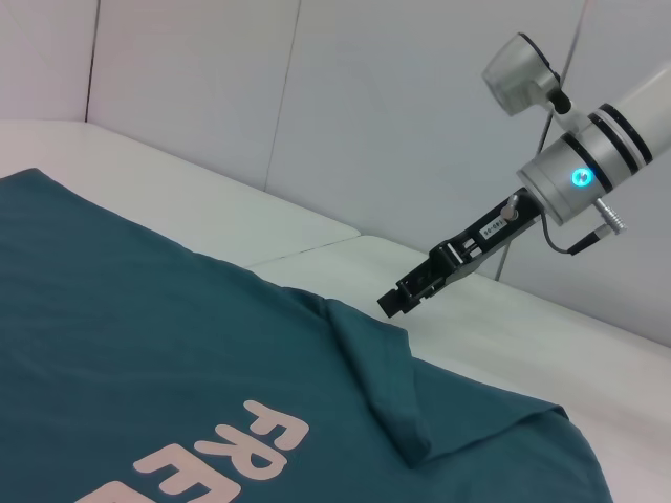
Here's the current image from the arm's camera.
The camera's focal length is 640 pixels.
Between the white wall @ (315,94) and the shirt @ (125,346), the one lying at greater depth is the white wall.
The 3D distance between the spot at (186,84) and the shirt @ (125,346) comes to 26.8 inches.
The 3D distance between the white wall @ (315,94) and the spot at (492,40) comes to 10.2 inches.
Along the camera's viewing axis, the spot at (495,354) is 24.0 inches out.
Looking through the camera, the spot at (303,450) is about 15.2 inches away.
As the crow flies, the spot at (104,27) to the spot at (48,422) is 35.8 inches.
From the camera's viewpoint, the closer of the spot at (186,84) and the spot at (492,40) is the spot at (492,40).
The camera is separated from the spot at (41,238) by 23.5 inches.
